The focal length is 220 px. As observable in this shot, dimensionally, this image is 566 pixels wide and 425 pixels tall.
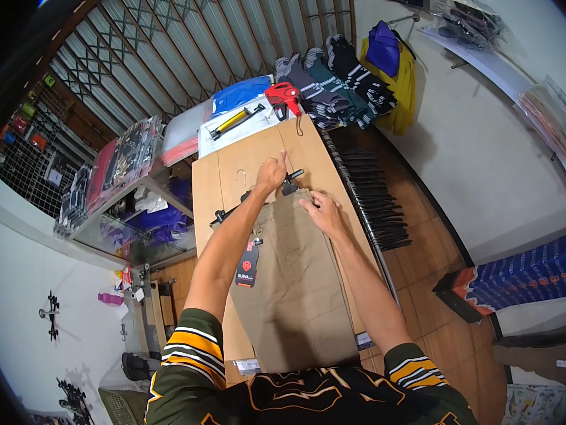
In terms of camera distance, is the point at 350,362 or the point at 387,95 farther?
the point at 387,95

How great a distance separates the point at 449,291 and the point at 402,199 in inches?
30.95

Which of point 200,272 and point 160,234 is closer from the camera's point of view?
point 200,272

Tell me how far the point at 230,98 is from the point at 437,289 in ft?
5.767

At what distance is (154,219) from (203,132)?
2.524 ft

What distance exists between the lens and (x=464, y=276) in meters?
0.930

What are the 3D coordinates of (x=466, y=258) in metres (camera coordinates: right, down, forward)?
(1.324, 0.330, 1.130)

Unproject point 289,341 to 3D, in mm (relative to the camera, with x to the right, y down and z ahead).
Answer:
(13, 318, 469)

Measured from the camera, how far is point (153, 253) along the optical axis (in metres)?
1.710

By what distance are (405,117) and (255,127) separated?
3.451ft

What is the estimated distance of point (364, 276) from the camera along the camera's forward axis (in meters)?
0.411

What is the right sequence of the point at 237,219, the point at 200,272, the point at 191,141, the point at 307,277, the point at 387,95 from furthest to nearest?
the point at 191,141 → the point at 387,95 → the point at 307,277 → the point at 237,219 → the point at 200,272

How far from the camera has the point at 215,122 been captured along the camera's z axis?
0.866 m

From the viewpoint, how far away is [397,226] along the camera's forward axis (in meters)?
0.816

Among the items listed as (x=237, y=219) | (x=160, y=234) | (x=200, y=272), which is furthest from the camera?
(x=160, y=234)

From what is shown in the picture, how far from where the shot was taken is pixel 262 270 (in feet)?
1.879

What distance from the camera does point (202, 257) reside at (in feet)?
1.131

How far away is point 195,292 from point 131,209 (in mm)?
1150

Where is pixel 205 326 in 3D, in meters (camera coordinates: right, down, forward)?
(-0.105, 0.148, 0.245)

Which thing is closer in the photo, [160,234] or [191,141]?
[191,141]

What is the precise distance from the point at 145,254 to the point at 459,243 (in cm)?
263.1

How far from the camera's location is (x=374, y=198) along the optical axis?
33.99 inches

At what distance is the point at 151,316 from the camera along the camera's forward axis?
134.3 centimetres
